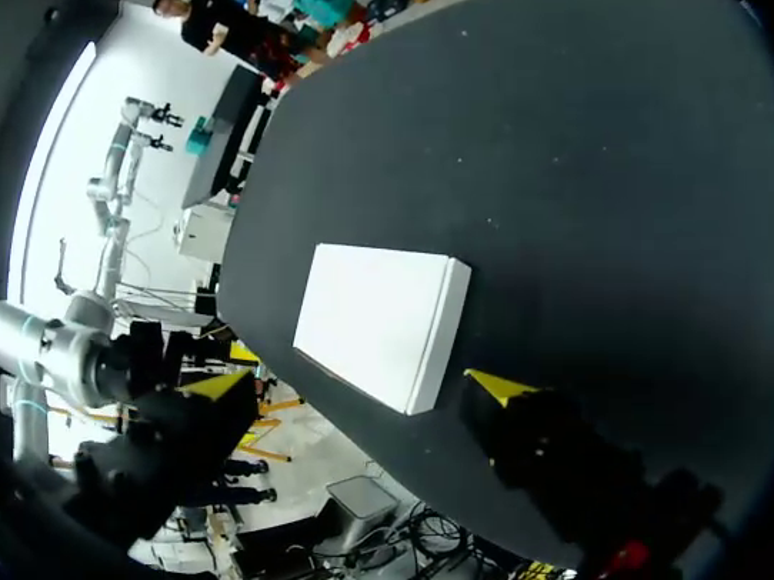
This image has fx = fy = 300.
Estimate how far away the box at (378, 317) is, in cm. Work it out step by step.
True size ≈ 14.8 cm
Endpoints: (360, 390), (396, 250)
Size in the image = √((396 − 360)² + (390 − 250)²) = 145 px
Distance from the camera = focal length × true size ÷ size in the image = 300 × 14.8 ÷ 145 = 30.6 cm
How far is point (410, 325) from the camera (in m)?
0.26
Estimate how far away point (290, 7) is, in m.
2.21
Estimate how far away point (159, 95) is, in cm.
241.4
